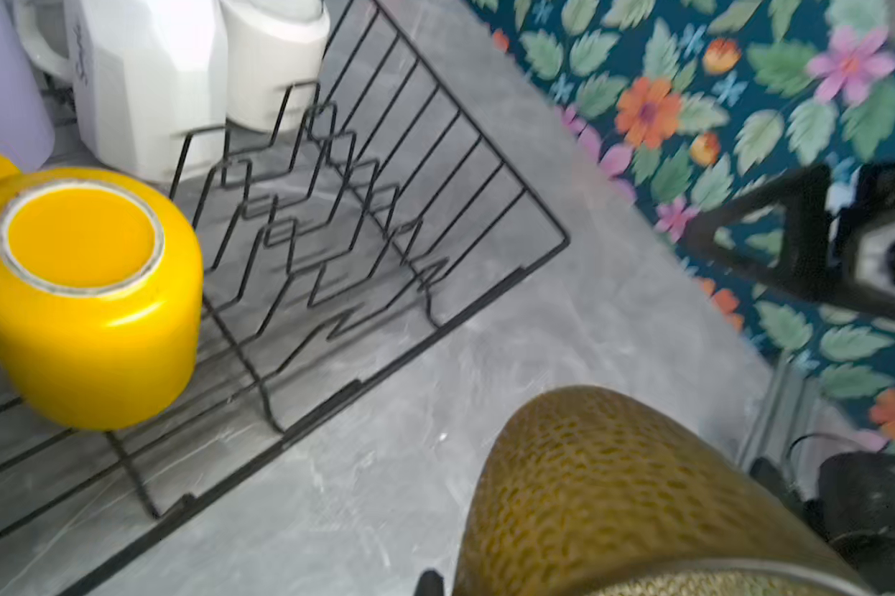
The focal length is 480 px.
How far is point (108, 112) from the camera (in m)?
0.273
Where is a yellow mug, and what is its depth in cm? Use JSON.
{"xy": [77, 266], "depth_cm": 17.7}
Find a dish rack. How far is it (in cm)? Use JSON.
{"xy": [369, 223], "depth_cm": 42.2}
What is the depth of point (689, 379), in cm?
54.4
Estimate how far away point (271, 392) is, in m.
0.316
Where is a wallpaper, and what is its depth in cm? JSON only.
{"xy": [689, 11], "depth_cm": 57.7}
